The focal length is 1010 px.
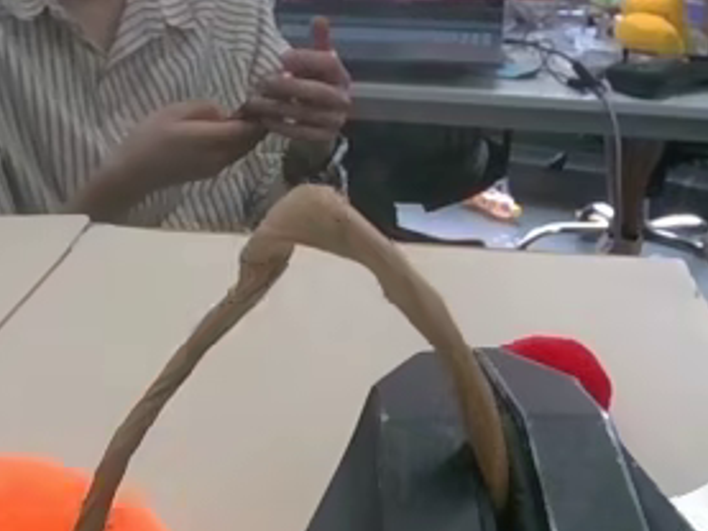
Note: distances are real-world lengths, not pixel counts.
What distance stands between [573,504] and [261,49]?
1026 millimetres

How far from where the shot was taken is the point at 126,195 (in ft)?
3.15

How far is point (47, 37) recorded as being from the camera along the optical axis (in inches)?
36.92

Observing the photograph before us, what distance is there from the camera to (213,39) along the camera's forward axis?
101.9cm

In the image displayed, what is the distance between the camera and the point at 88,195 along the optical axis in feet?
3.14

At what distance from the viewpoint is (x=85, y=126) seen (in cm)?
94.9

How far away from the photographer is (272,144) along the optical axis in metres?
1.03

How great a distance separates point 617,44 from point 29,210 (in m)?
0.92

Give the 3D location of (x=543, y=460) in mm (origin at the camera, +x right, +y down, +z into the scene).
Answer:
(13, 14, 70)

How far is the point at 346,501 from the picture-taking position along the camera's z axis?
7.3 centimetres

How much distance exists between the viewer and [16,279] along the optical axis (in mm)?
672

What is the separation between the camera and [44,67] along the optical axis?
93.7cm

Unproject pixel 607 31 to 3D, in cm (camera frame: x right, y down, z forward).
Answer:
(38.7, -35.8, 155.2)

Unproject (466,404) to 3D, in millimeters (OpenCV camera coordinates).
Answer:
(8, 10, 75)
